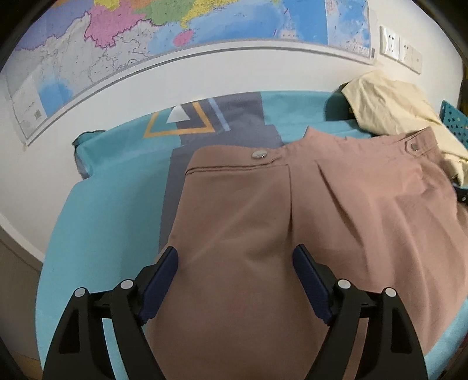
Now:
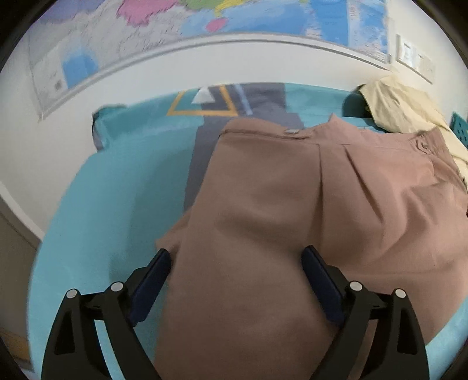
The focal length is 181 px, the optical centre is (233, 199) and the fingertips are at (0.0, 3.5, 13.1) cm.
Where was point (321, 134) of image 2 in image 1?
[293, 153]
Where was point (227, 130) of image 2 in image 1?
[192, 166]
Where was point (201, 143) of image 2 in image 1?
[175, 167]
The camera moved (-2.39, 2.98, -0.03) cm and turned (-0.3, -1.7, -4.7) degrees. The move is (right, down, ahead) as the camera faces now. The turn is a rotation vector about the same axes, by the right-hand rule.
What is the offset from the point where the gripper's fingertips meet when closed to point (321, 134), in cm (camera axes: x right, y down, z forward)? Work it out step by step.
Same point in image 1: (293, 153)
Lens distortion: too large to triangulate
Depth by eye ~ 16.0 cm
Right of the camera ~ 8.9 cm
Down from the camera ~ -6.6 cm
From the fingertips = (right, down, depth) - fingertips = (8.9, -6.6, 16.0) - (0.0, 3.5, 13.1) = (8.9, -10.1, 2.9) cm
Would closing now pinch that exact spot? no
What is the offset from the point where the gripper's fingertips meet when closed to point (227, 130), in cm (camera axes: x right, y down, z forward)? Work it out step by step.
Same point in image 1: (192, 166)
Lens distortion: too large to triangulate
Depth by eye ~ 16.0 cm
Right of the camera ~ -0.6 cm
Down from the camera ~ -6.5 cm
From the fingertips = (right, down, depth) - fingertips = (-0.6, -6.5, 16.0) - (0.0, 3.5, 13.1) = (-0.6, -10.0, 2.9) cm
Would closing now pinch that exact spot? no
